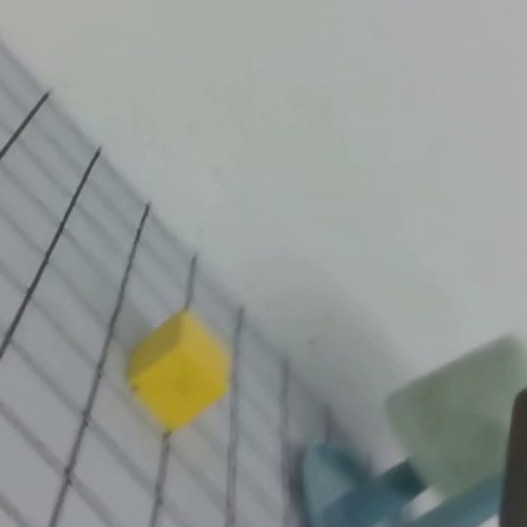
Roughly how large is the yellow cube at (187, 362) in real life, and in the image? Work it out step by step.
Physical span: about 4.8 cm
Opposite edges: (142, 401), (216, 339)
Span in the image = sqrt((216 - 142)^2 + (401 - 339)^2) = 97 px
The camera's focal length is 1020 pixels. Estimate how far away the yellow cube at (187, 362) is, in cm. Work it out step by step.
Depth = focal length * physical span / span in the image = 1020 * 4.8 / 97 = 50.5 cm
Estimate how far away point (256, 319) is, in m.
0.718
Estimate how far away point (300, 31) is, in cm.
64.0
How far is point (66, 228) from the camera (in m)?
0.548
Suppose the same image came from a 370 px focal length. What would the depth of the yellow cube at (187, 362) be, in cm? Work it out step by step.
Depth = focal length * physical span / span in the image = 370 * 4.8 / 97 = 18.3 cm
